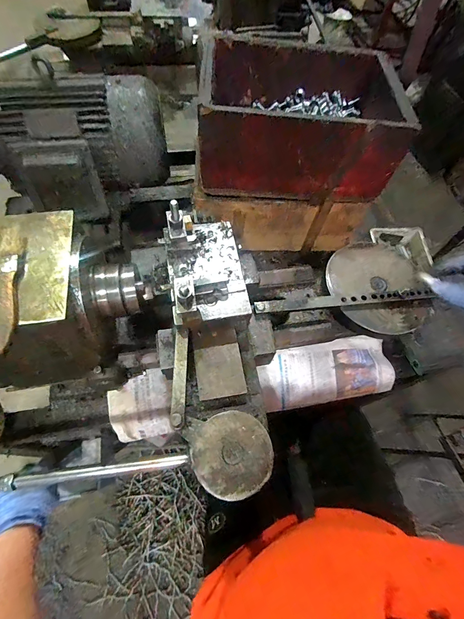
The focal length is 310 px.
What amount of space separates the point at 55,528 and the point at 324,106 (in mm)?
1417

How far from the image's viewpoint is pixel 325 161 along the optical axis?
1.712 ft

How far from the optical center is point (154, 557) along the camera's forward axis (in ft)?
3.352

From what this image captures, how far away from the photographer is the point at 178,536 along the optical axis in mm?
1038

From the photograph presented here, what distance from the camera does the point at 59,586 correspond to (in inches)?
38.12

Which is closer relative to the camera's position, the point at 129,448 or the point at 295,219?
the point at 295,219

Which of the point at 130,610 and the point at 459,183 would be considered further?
the point at 459,183

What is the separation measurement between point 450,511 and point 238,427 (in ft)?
4.245

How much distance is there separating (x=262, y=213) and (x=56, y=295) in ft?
1.403

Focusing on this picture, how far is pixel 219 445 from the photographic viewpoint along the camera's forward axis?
15.28 inches

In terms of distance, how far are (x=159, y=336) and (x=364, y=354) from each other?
1.318 ft

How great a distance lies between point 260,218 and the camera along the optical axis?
63.9cm

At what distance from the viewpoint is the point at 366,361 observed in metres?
0.597

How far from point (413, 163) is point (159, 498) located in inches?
95.68

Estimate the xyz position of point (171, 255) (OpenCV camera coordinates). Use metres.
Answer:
(-0.095, -0.084, 0.481)

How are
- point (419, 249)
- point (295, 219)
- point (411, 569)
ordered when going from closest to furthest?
point (411, 569), point (295, 219), point (419, 249)

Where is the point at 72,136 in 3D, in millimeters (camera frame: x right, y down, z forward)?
(-268, -289, 514)

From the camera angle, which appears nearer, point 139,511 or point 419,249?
point 419,249

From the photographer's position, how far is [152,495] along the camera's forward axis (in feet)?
3.554

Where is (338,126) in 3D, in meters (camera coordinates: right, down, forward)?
(0.163, -0.280, 0.471)

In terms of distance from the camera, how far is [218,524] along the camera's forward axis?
1.657 feet

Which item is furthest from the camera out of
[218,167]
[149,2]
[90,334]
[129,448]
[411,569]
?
[129,448]

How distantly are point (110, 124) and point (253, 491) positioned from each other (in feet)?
2.009
